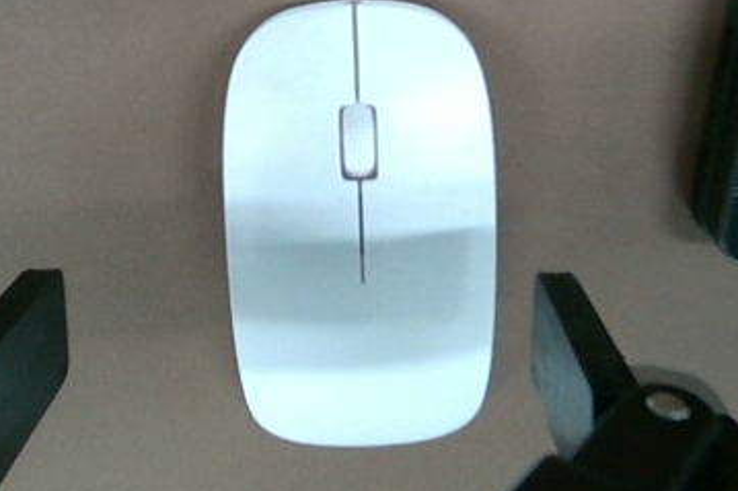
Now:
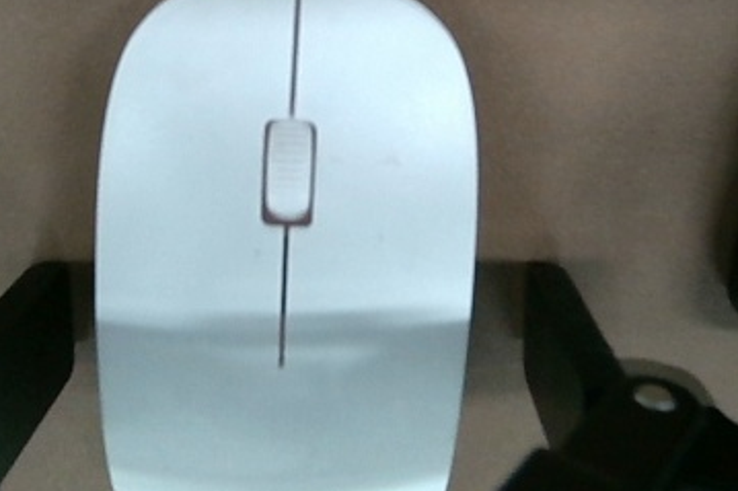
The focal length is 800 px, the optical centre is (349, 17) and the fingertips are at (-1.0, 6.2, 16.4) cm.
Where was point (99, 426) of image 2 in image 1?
[231, 333]
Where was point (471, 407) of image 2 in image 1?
[504, 301]
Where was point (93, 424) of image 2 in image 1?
[226, 333]
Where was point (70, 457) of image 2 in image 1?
[209, 366]
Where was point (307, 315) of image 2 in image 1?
[379, 242]
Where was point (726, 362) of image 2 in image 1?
[697, 268]
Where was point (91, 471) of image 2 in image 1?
[221, 379]
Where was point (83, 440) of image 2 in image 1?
[218, 348]
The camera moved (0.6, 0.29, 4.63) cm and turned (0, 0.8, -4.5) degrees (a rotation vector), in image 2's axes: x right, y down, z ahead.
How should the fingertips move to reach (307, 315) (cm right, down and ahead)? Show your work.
Match in image 1: (379, 242)
Lens distortion: small
With the camera's turn undone = (379, 242) rotated by (0, -0.8, 4.5) degrees = (350, 243)
Shift in y = 243 - 315 = -72 px
Pixels from centre = 243 - 17 = 226 px
Depth = (focal length · move down - pixels from centre · move ahead) / shift = (800 · 0.29 - 226 · 4.63) / (-72) = (232 - 1046.38) / (-72) = -814.38 / (-72) = 11.3 cm
Right of the camera = (x - centre x) · depth / focal length = (307 - 349) · 11.3 / 800 = -0.6 cm
Down from the camera = (y - centre y) · depth / focal length = (315 - 17) · 11.3 / 800 = 4.2 cm
Offset = (right, down, depth) - fingertips = (-0.6, 4.2, 11.3) - (-1.0, 6.2, 16.4) = (0.4, -2.0, -5.1) cm
Between the fingers? no
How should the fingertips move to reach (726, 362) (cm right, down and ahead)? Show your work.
Match in image 1: (697, 268)
Lens distortion: small
With the camera's turn undone = (697, 268) rotated by (0, -0.8, 4.5) degrees = (663, 292)
Shift in y = 292 - 362 = -70 px
Pixels from centre = 292 - 17 = 275 px
Depth = (focal length · move down - pixels from centre · move ahead) / shift = (800 · 0.29 - 275 · 4.63) / (-70) = (232 - 1273.25) / (-70) = -1041.25 / (-70) = 14.9 cm
Right of the camera = (x - centre x) · depth / focal length = (726 - 349) · 14.9 / 800 = 7.0 cm
Down from the camera = (y - centre y) · depth / focal length = (362 - 17) · 14.9 / 800 = 6.4 cm
Offset = (right, down, depth) - fingertips = (7.0, 6.4, 14.9) - (-1.0, 6.2, 16.4) = (8.0, 0.2, -1.5) cm
Between the fingers? no
